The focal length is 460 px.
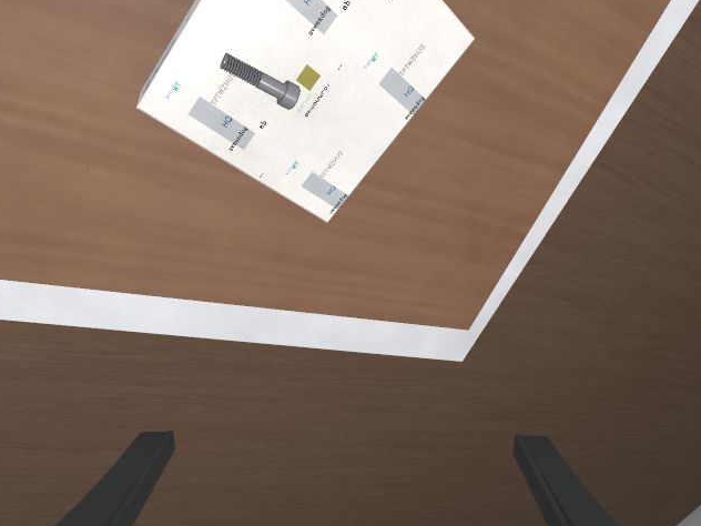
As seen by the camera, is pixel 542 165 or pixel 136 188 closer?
pixel 136 188

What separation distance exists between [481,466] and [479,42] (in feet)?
7.646

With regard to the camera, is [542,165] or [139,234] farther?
[542,165]

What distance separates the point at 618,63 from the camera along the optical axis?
0.237 meters

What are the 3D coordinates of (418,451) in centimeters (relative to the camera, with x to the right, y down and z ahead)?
(29.0, 80.0, 193.9)

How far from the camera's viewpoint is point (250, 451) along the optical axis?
5.257 ft

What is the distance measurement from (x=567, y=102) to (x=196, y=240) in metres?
0.205

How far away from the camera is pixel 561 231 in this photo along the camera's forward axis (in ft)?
4.780

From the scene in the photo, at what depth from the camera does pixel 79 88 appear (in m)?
0.174

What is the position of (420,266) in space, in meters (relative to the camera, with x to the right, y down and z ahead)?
(0.043, 0.002, 0.275)

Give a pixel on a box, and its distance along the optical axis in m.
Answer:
[335, 72], 0.173 m

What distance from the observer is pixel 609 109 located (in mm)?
252

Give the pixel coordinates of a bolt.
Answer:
[263,81]

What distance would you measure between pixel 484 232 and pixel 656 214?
160.7 centimetres

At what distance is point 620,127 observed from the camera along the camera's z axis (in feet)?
4.239

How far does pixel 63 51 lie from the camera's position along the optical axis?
0.545 feet

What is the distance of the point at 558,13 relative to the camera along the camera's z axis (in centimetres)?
21.2

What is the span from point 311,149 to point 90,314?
0.459ft
